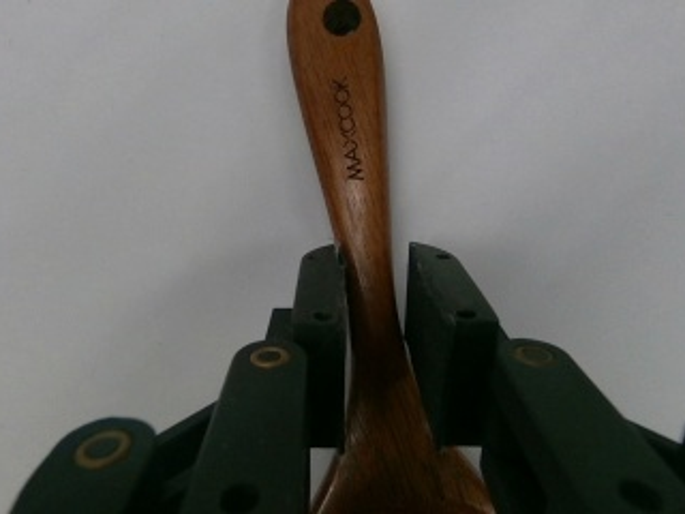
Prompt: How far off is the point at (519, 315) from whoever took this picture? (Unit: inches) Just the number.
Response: 5

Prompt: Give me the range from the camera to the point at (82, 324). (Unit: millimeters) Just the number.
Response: 120

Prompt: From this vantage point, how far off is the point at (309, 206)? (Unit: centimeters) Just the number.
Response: 12

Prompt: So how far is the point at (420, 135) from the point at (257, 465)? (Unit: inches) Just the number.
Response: 4

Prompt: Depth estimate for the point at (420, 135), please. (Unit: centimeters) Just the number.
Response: 12

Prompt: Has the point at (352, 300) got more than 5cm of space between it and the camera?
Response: Yes.

